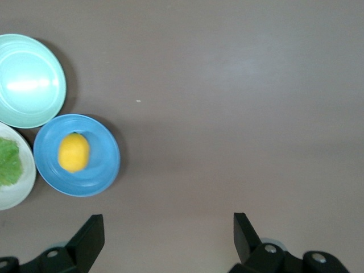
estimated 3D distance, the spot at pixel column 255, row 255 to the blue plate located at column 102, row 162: 48 cm
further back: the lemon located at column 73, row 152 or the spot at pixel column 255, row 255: the lemon located at column 73, row 152
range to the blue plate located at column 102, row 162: 52 cm
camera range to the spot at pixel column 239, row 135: 52 cm
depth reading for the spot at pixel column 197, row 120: 51 cm
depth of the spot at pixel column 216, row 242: 58 cm
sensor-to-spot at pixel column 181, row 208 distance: 56 cm
